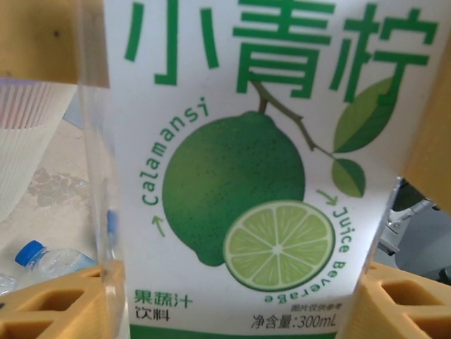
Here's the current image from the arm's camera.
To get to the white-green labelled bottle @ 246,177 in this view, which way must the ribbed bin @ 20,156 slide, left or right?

right

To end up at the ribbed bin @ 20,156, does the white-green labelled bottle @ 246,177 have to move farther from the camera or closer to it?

farther

